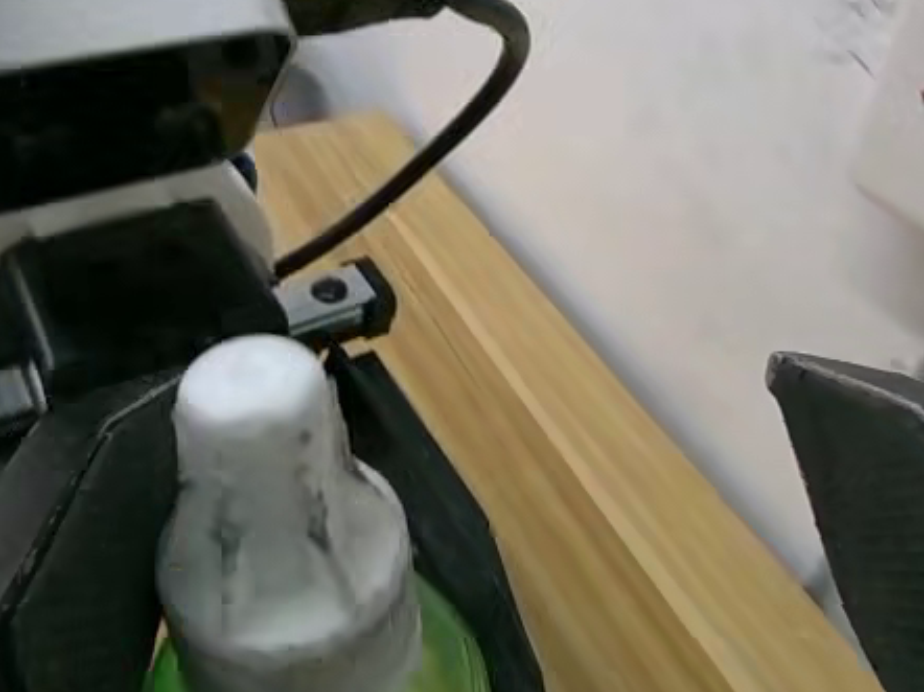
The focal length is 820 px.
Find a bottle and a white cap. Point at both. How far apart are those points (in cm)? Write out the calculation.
Bottle: pixel (312, 680), depth ≈ 7.8 cm
White cap: pixel (285, 575), depth ≈ 7.7 cm
Offset across the image ≈ 1.1 cm
Depth offset = 7.8 - 7.7 = 0.1 cm
Straight-line distance = √(offset across the image² + depth offset²) = √(1.1² + 0.1²) = 1.1 cm
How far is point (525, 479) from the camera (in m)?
0.359
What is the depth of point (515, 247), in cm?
52.4
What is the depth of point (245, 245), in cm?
13.4
